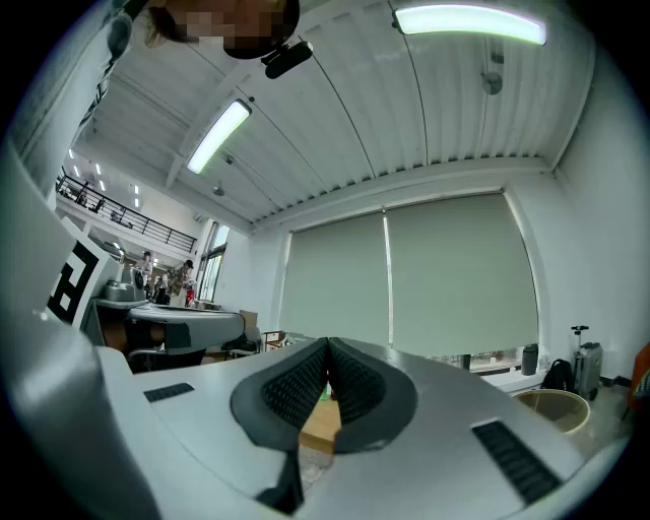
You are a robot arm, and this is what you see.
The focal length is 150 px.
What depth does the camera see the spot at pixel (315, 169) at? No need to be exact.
2.0 m

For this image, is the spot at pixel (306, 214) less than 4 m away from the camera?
yes

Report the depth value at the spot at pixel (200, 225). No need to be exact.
6.7 m

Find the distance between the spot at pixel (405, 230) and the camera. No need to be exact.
1.9 m

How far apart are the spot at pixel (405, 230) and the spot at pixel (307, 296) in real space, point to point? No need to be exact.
1.8 m

